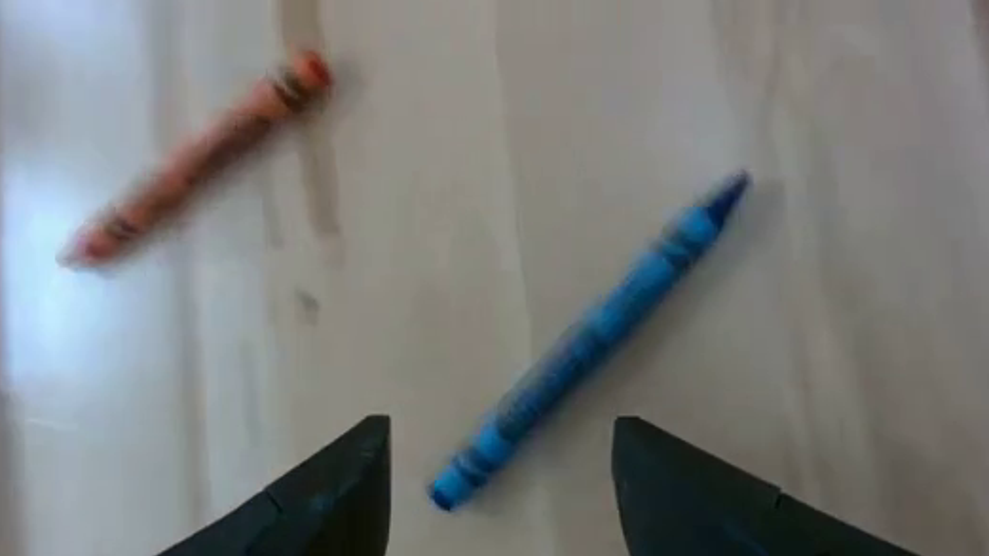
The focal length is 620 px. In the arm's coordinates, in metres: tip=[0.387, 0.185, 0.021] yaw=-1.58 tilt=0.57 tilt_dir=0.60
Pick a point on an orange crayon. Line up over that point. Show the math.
Orange crayon: at (291, 88)
Spot straight below the gripper: (543, 441)
Offset right in the picture: about -0.060 m
Offset up in the picture: about 0.088 m
Picture right, in the arm's axes = (cos(yaw), sin(yaw)) = (cos(-1.58), sin(-1.58)) = (-0.009, -1.000)
Picture up, in the arm's axes = (-sin(yaw), cos(yaw)) = (1.000, -0.009)
Move = offset right * picture right + offset up * picture up = -0.060 * (-0.009, -1.000) + 0.088 * (1.000, -0.009) = (0.089, 0.059) m
New position = tip + move = (0.387, 0.185) + (0.089, 0.059) = (0.476, 0.244) m
Length of the move = sqrt(0.089^2 + 0.059^2) = 0.107 m
Lined up already (within 0.02 m)? 0.107 >= 0.02, so no
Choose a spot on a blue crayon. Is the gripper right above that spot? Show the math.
Blue crayon: at (583, 348)
Spot straight below the gripper: (543, 441)
Offset right in the picture: about 0.011 m
Offset up in the picture: about 0.020 m
Picture right, in the arm's axes = (cos(yaw), sin(yaw)) = (cos(-1.58), sin(-1.58)) = (-0.009, -1.000)
Picture up, in the arm's axes = (-sin(yaw), cos(yaw)) = (1.000, -0.009)
Move = offset right * picture right + offset up * picture up = 0.011 * (-0.009, -1.000) + 0.020 * (1.000, -0.009) = (0.020, -0.011) m
New position = tip + move = (0.387, 0.185) + (0.020, -0.011) = (0.407, 0.174) m
Length of the move = sqrt(0.020^2 + (-0.011)^2) = 0.023 m
Lined up (within 0.02 m)? 0.023 >= 0.02, so no
